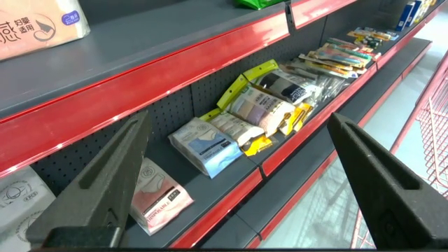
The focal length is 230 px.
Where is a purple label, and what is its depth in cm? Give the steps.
Location: (71, 17)
Endpoints: (62, 21), (79, 14)
Size in pixels = sqrt((79 - 62)**2 + (21 - 14)**2) = 18 px
True size ~ 2.0 cm
Distance = focal length * true size / size in pixels = 230 * 2.0 / 18 = 25.6 cm
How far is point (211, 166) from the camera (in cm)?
59.9
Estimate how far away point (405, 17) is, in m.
1.295
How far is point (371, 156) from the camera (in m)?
0.100
